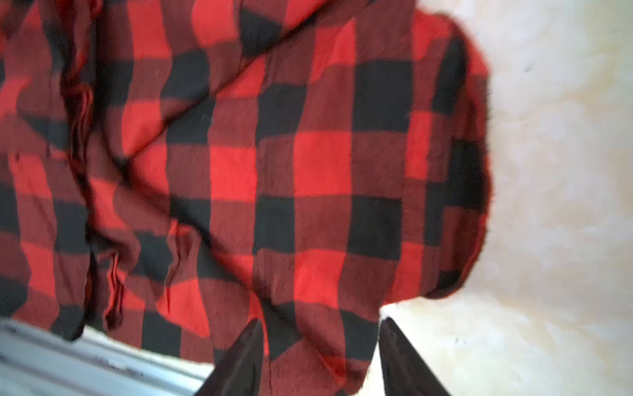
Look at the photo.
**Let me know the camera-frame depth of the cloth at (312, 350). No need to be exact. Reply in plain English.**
The cloth at (312, 350) sits 16 cm from the camera.

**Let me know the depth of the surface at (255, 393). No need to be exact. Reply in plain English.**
The surface at (255, 393) sits 9 cm from the camera.

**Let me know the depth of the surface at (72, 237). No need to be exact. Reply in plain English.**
The surface at (72, 237) sits 18 cm from the camera.

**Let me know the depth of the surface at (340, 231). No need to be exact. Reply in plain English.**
The surface at (340, 231) sits 16 cm from the camera.

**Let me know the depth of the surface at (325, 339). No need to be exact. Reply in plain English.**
The surface at (325, 339) sits 17 cm from the camera.

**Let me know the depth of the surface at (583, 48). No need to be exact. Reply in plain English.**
The surface at (583, 48) sits 14 cm from the camera.

